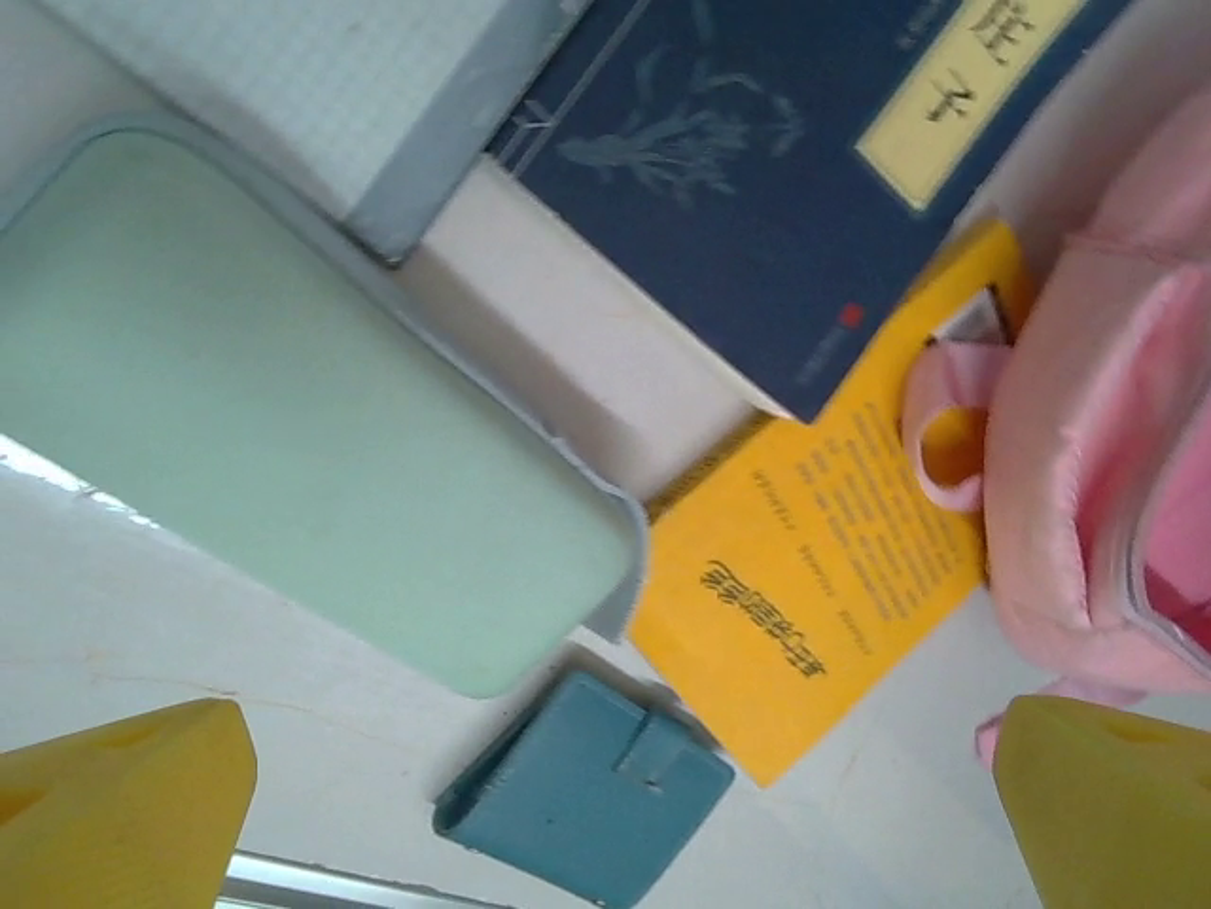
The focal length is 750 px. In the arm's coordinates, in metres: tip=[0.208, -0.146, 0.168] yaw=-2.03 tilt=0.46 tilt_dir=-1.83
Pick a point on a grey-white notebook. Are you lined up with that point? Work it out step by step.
Grey-white notebook: pixel (320, 95)
Going straight down, the gripper lands at: (429, 460)
Error right in the picture ≈ -0.011 m
Error up in the picture ≈ 0.085 m
Picture right, in the arm's axes = (cos(yaw), sin(yaw)) = (cos(-2.03), sin(-2.03)) = (-0.443, -0.896)
Picture up, in the arm's axes = (-sin(yaw), cos(yaw)) = (0.896, -0.443)
Move = error right * picture right + error up * picture up = -0.011 * (-0.443, -0.896) + 0.085 * (0.896, -0.443) = (0.081, -0.028) m
New position = tip + move = (0.208, -0.146) + (0.081, -0.028) = (0.289, -0.174) m
Distance to move = sqrt(0.081^2 + (-0.028)^2) = 0.086 m
Lined up (within 0.02 m)? 0.086 >= 0.02, so no
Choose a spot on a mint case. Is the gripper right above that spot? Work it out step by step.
Mint case: pixel (284, 419)
Going straight down, the gripper lands at: (429, 460)
Error right in the picture ≈ -0.031 m
Error up in the picture ≈ 0.016 m
Picture right, in the arm's axes = (cos(yaw), sin(yaw)) = (cos(-2.03), sin(-2.03)) = (-0.443, -0.896)
Picture up, in the arm's axes = (-sin(yaw), cos(yaw)) = (0.896, -0.443)
Move = error right * picture right + error up * picture up = -0.031 * (-0.443, -0.896) + 0.016 * (0.896, -0.443) = (0.028, 0.021) m
New position = tip + move = (0.208, -0.146) + (0.028, 0.021) = (0.236, -0.125) m
Distance to move = sqrt(0.028^2 + 0.021^2) = 0.035 m
Lined up (within 0.02 m)? 0.035 >= 0.02, so no
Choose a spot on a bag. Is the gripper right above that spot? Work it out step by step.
Bag: pixel (1117, 436)
Going straight down, the gripper lands at: (429, 460)
Error right in the picture ≈ 0.210 m
Error up in the picture ≈ -0.016 m (measured parallel to the ground, though from here the point appears above the landing spot)
Picture right, in the arm's axes = (cos(yaw), sin(yaw)) = (cos(-2.03), sin(-2.03)) = (-0.443, -0.896)
Picture up, in the arm's axes = (-sin(yaw), cos(yaw)) = (0.896, -0.443)
Move = error right * picture right + error up * picture up = 0.210 * (-0.443, -0.896) + (-0.016) * (0.896, -0.443) = (-0.107, -0.181) m
New position = tip + move = (0.208, -0.146) + (-0.107, -0.181) = (0.101, -0.327) m
Distance to move = sqrt((-0.107)^2 + (-0.181)^2) = 0.210 m
Lined up (within 0.02 m)? 0.210 >= 0.02, so no
